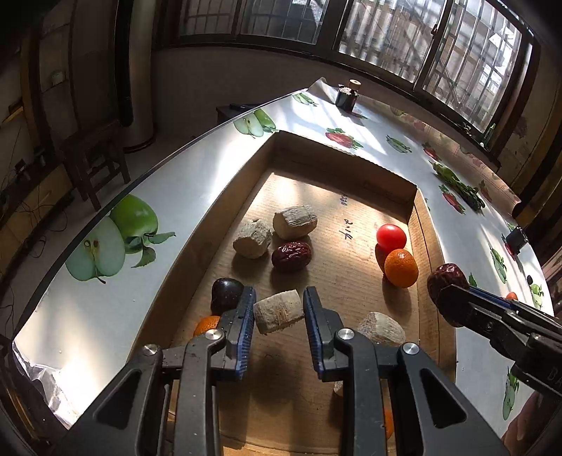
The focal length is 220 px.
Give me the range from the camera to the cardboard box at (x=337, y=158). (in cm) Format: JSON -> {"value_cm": 25.3}
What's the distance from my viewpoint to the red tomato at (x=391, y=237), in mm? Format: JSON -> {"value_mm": 188}
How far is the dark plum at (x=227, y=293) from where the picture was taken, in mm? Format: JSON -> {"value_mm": 128}
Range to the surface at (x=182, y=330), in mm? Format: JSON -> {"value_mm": 124}
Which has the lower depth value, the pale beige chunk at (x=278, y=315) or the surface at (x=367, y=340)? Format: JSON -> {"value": "surface at (x=367, y=340)"}
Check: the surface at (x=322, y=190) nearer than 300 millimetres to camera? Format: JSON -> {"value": true}
